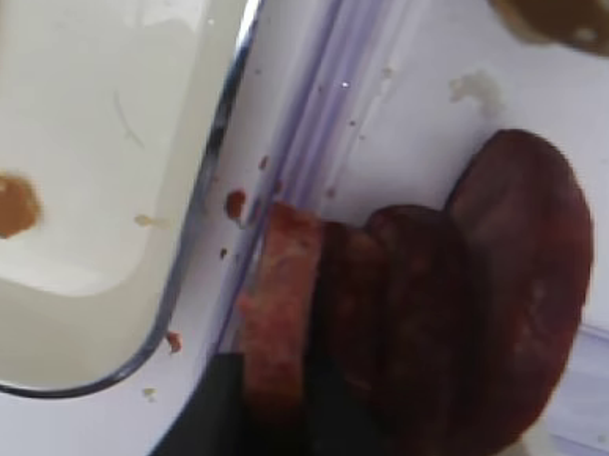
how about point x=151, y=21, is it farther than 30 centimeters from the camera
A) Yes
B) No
B
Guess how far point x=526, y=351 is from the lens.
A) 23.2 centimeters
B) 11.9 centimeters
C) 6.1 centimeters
B
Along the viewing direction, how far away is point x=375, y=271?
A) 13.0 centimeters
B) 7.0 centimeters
A
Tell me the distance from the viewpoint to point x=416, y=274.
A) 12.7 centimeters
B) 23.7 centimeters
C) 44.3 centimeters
A
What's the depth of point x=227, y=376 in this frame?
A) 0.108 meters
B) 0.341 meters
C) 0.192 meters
A
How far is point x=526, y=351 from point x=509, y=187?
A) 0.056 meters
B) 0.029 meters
B
